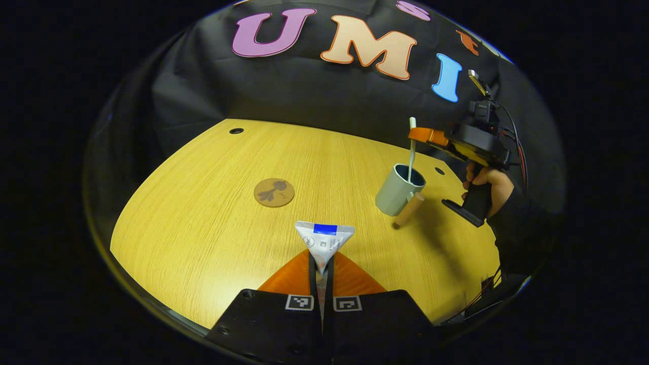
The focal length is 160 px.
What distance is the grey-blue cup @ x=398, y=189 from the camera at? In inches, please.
Maybe 11.0 in.
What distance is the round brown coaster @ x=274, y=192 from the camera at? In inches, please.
Maybe 12.4 in.
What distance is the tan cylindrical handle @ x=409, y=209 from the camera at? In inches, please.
Maybe 9.9 in.
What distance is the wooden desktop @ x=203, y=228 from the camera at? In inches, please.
Maybe 8.6 in.
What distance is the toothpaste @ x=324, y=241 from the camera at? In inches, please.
Maybe 5.0 in.
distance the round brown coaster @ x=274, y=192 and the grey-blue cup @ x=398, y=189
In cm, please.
Just about 24.2 cm.
